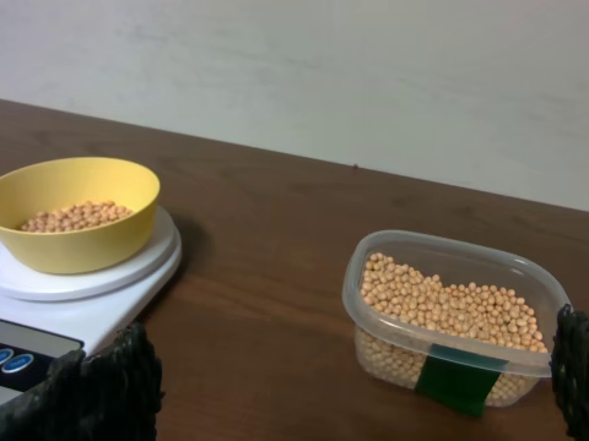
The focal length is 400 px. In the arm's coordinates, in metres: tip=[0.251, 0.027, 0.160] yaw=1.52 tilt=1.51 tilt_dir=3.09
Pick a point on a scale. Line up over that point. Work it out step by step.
Scale: pixel (33, 314)
Going straight down, the gripper lands: below the image
Offset right in the image ≈ -0.200 m
Offset up in the image ≈ 0.140 m
Image right, in the arm's axes = (cos(yaw), sin(yaw)) = (cos(1.52), sin(1.52)) = (0.051, 0.999)
Image up, in the arm's axes = (-sin(yaw), cos(yaw)) = (-0.999, 0.051)
Move = offset right * image right + offset up * image up = -0.200 * (0.051, 0.999) + 0.140 * (-0.999, 0.051) = (-0.150, -0.193) m
Goal = tip + move = (0.251, 0.027) + (-0.150, -0.193) = (0.101, -0.166) m
Length of the move = sqrt((-0.150)^2 + (-0.193)^2) = 0.244 m
Lined up before the move (within 0.02 m)? 0.244 >= 0.02, so no
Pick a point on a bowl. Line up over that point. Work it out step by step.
Bowl: pixel (55, 184)
Going straight down, the gripper lands: below the image
Offset right in the image ≈ -0.239 m
Offset up in the image ≈ 0.240 m
Image right, in the arm's axes = (cos(yaw), sin(yaw)) = (cos(1.52), sin(1.52)) = (0.051, 0.999)
Image up, in the arm's axes = (-sin(yaw), cos(yaw)) = (-0.999, 0.051)
Move = offset right * image right + offset up * image up = -0.239 * (0.051, 0.999) + 0.240 * (-0.999, 0.051) = (-0.252, -0.227) m
Goal = tip + move = (0.251, 0.027) + (-0.252, -0.227) = (-0.001, -0.200) m
Length of the move = sqrt((-0.252)^2 + (-0.227)^2) = 0.339 m
Lined up before the move (within 0.02 m)? 0.339 >= 0.02, so no
